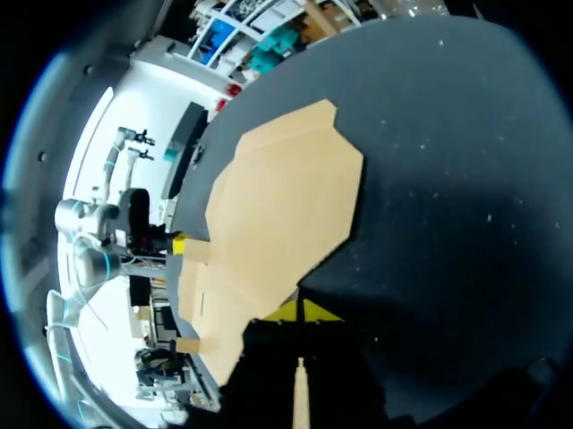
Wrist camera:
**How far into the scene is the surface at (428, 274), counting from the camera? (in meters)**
Looks like 0.082 m.

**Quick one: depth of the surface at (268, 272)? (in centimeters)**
16.6 cm.

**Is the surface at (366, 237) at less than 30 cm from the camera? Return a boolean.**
true

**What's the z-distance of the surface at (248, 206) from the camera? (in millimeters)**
The surface at (248, 206) sits about 213 mm away.

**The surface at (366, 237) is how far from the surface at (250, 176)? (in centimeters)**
17.1 cm

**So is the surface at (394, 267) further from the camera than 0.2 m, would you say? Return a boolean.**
false

